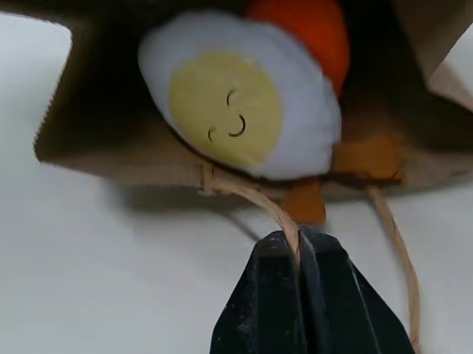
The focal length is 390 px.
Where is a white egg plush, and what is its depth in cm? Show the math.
Position in the image: (232, 81)
Opposite edges: (139, 51), (340, 131)
Span in the image = √((340 − 139)² + (131 − 51)²) = 216 px
Real span ≈ 9.0 cm
Depth = focal length × real span ÷ span in the image = 390 × 9.0 ÷ 216 = 16.2 cm
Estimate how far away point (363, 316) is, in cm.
6.5
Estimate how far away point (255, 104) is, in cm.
15.5
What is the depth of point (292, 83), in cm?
15.4
